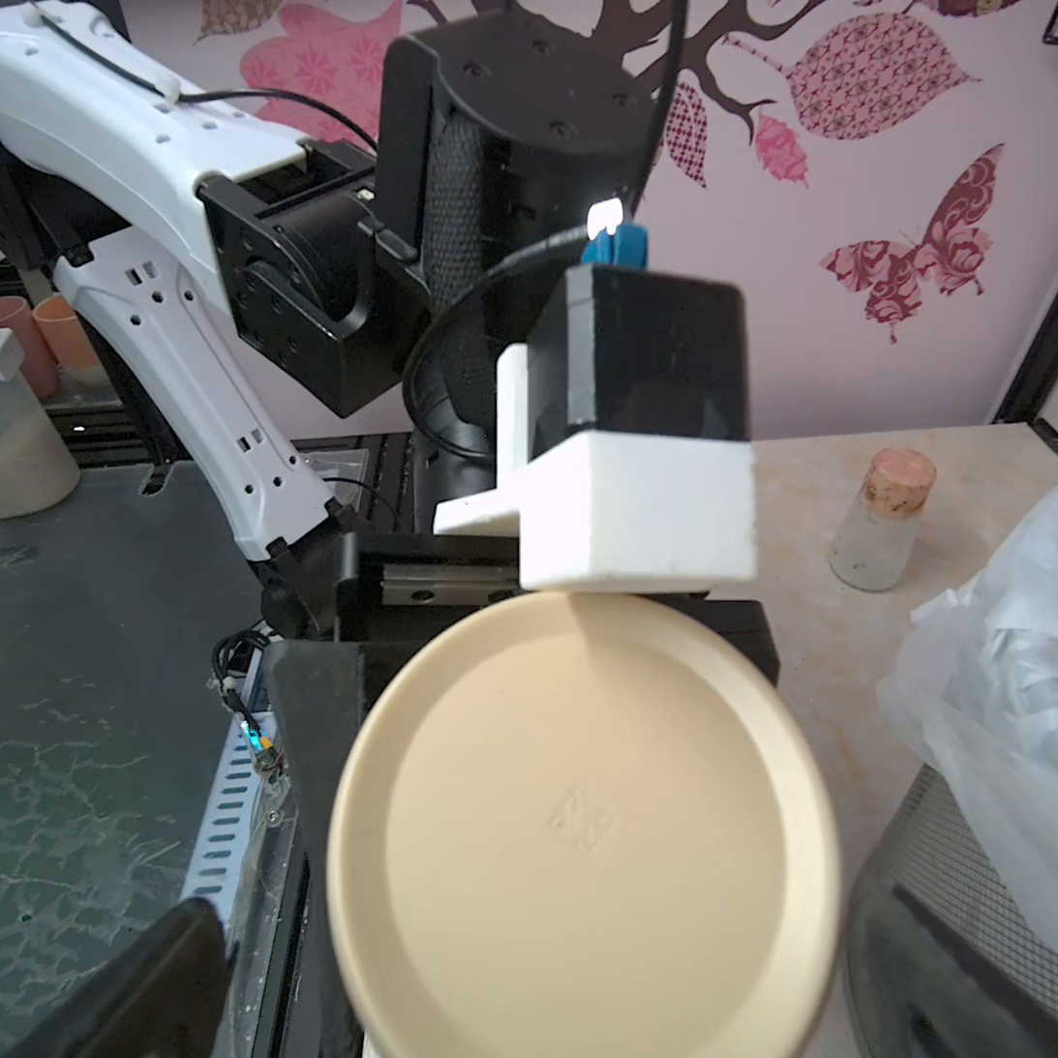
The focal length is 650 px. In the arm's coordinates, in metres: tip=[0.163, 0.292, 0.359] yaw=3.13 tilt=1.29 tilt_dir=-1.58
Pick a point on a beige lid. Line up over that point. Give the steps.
Beige lid: pixel (586, 854)
Going straight down, the gripper lands at: (546, 930)
Offset right in the image ~ 0.006 m
Offset up in the image ~ 0.009 m
Image right, in the arm's axes = (cos(yaw), sin(yaw)) = (cos(3.13), sin(3.13)) = (-1.000, 0.012)
Image up, in the arm's axes = (-sin(yaw), cos(yaw)) = (-0.012, -1.000)
Move = offset right * image right + offset up * image up = 0.006 * (-1.000, 0.012) + 0.009 * (-0.012, -1.000) = (-0.006, -0.009) m
Goal = tip + move = (0.163, 0.292) + (-0.006, -0.009) = (0.157, 0.283) m
Length of the move = sqrt((-0.006)**2 + (-0.009)**2) = 0.011 m
Already lined up (within 0.02 m)? 0.011 < 0.02, so yes
